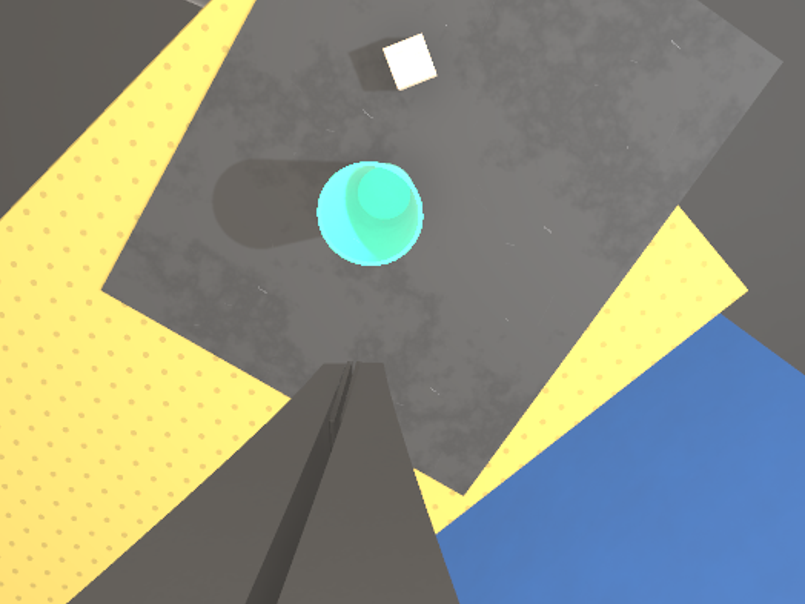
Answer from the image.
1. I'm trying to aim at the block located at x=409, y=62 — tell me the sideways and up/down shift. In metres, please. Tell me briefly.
Go 0.002 meters right and 0.100 meters up.
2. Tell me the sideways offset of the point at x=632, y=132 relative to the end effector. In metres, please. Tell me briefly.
Best guess: 0.202 meters right.
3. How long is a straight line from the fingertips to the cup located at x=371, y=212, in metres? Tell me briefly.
Approximately 0.393 meters.
